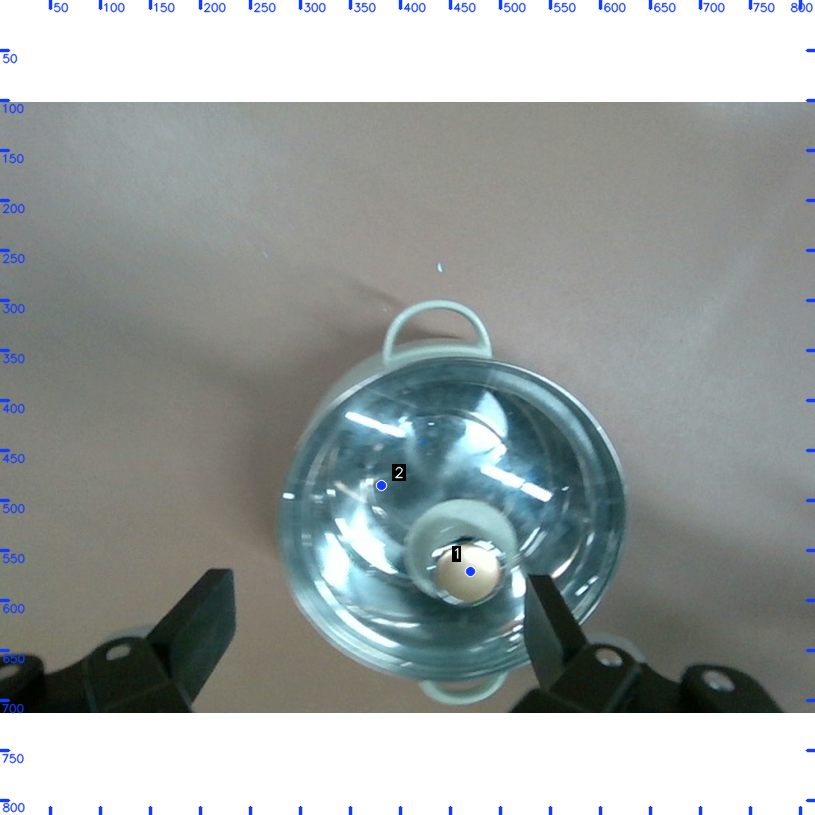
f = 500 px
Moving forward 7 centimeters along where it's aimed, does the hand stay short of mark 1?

yes

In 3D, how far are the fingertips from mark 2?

27 centimeters

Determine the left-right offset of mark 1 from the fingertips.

right 4 centimeters

